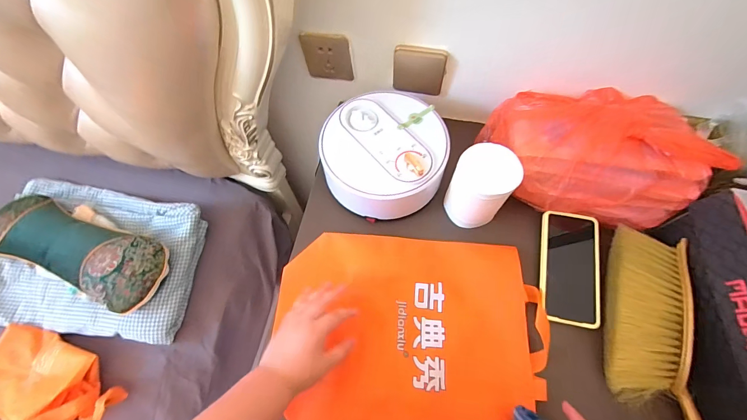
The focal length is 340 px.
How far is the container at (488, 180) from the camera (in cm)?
50.8
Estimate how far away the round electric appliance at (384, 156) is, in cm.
55.3
